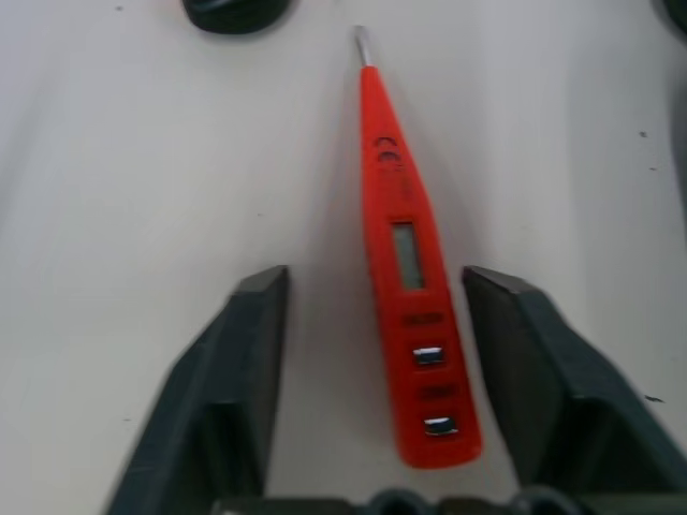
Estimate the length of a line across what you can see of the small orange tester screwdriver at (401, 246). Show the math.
Physical size ≈ 1.6 cm
Edge pixels: (368, 253), (438, 239)
Apparent size = √((438 − 368)² + (253 − 239)²) = 71 px
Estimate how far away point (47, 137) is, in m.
0.110
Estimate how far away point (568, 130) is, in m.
0.124
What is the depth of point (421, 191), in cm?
10.2
